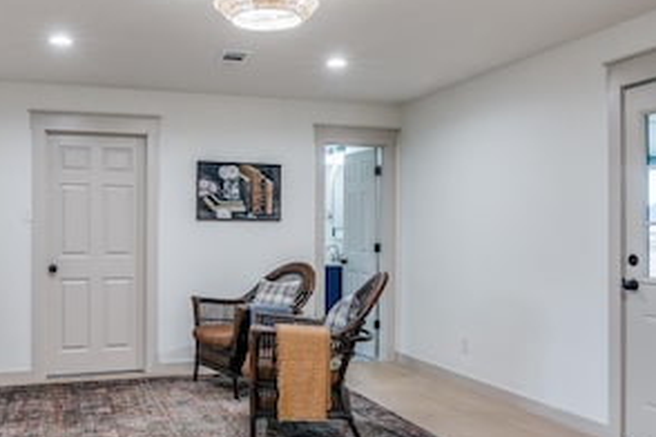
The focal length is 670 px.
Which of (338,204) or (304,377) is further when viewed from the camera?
(338,204)

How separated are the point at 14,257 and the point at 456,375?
11.8 ft

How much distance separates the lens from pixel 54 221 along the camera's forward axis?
529 centimetres

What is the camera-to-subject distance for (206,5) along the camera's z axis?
3.46 metres

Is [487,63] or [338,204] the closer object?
[487,63]

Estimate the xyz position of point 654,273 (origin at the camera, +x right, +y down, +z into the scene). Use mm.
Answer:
(1757, 295, 3813)

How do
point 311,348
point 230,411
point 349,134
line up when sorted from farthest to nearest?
point 349,134 > point 230,411 > point 311,348

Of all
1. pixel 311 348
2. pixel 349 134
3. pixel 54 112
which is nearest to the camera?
pixel 311 348

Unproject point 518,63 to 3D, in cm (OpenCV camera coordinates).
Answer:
(131, -108, 482)

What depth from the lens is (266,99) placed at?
593 cm

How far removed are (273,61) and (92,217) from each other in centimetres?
204

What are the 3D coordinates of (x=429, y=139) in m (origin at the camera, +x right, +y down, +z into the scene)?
(0.86, -0.69, 5.90)

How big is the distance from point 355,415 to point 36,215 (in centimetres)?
292

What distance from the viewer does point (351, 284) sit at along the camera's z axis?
22.2ft

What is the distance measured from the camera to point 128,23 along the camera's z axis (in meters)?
3.76

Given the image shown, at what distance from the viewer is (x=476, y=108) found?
5.28 metres

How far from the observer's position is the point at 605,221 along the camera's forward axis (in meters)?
4.06

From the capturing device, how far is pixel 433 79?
5337mm

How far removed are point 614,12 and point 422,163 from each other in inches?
95.8

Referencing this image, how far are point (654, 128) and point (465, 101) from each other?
1772mm

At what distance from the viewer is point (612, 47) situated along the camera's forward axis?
4025 millimetres

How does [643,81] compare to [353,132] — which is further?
[353,132]

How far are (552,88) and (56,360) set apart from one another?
422 centimetres
